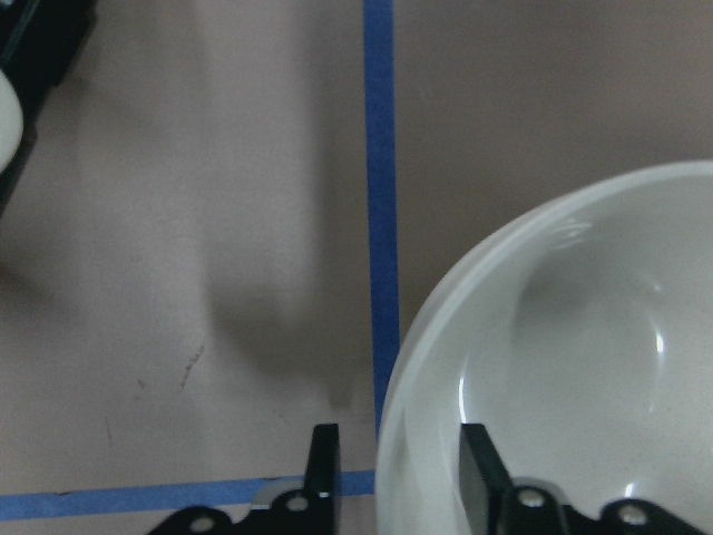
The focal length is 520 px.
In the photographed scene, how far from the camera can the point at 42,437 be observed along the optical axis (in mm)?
182

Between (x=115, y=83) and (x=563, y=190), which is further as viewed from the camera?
(x=563, y=190)

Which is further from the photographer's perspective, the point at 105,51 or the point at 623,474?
the point at 623,474

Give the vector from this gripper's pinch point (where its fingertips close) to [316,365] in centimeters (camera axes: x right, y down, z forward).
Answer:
(-2.8, -2.3, 2.7)

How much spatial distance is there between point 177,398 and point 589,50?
190 millimetres

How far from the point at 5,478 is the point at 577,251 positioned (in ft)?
0.712

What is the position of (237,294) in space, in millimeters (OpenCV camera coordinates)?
(-43, 9, 181)

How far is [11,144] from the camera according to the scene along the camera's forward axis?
0.112m

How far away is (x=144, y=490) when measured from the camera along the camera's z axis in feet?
0.619

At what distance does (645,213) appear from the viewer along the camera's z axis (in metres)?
0.168

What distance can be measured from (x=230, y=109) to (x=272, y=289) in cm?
6.2

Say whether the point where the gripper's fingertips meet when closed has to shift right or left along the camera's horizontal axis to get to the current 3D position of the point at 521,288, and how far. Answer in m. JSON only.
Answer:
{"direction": "right", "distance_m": 0.044}

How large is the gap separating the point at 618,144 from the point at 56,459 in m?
0.231

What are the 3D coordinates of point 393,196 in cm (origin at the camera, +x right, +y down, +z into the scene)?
(1.2, -2.6, 18.1)

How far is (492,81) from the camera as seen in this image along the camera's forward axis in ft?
0.582

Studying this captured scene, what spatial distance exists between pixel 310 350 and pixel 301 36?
107 millimetres

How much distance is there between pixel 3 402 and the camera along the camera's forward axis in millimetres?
179

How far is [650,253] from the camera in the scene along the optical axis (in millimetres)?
174

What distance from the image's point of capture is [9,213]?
0.170 metres

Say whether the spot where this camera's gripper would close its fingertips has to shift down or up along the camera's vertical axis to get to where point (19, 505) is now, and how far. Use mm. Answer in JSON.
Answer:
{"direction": "down", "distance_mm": 28}

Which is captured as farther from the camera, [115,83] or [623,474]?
[623,474]

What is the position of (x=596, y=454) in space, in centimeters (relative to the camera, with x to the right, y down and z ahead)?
(8.8, 6.8, 19.1)

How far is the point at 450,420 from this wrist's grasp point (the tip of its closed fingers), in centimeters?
2.8

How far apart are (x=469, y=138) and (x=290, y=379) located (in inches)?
4.20

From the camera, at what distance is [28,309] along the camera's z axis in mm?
175
